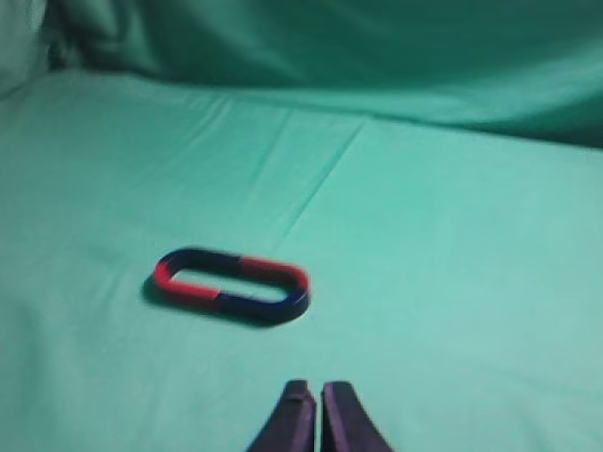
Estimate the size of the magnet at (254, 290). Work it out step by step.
Physical span ≈ 16.1 cm
Edges: (153, 270), (310, 302)
Apparent span = √((310 − 153)² + (302 − 270)²) = 160 px
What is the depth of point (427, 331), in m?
0.489
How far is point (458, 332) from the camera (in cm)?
48.6
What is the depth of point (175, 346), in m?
0.497
